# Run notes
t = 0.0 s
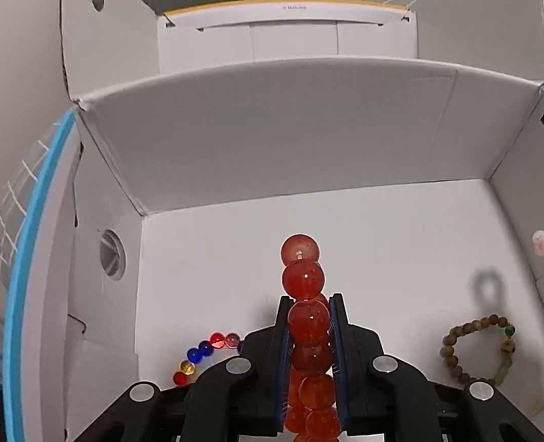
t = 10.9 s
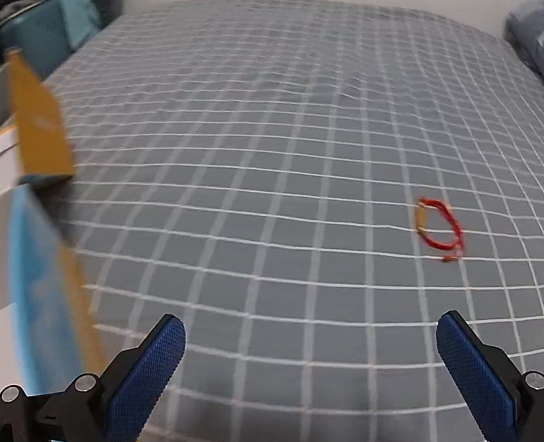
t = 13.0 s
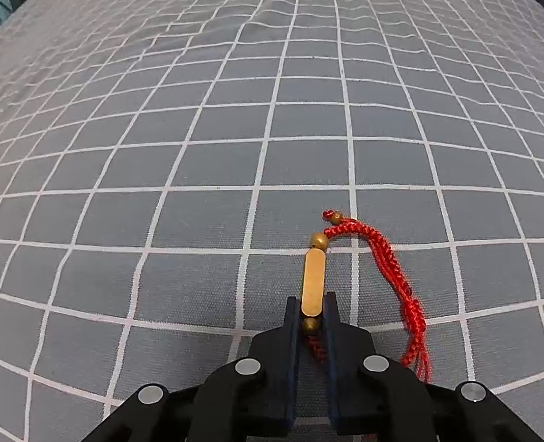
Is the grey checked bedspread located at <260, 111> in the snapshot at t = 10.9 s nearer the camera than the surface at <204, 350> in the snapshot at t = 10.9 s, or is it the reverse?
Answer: the surface at <204, 350> in the snapshot at t = 10.9 s
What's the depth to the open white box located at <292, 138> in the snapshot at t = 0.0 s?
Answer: ~20.2 cm
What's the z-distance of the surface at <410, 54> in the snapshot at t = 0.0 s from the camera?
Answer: ~35.5 cm
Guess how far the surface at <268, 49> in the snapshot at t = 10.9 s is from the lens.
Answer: ~65.9 cm
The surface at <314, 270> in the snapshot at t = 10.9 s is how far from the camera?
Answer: ~27.5 cm
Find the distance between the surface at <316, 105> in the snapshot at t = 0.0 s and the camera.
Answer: ~18.1 cm
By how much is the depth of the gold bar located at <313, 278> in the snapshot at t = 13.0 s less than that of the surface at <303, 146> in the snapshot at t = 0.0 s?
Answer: 8.5 cm
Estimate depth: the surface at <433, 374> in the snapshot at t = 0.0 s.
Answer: ~16.8 cm
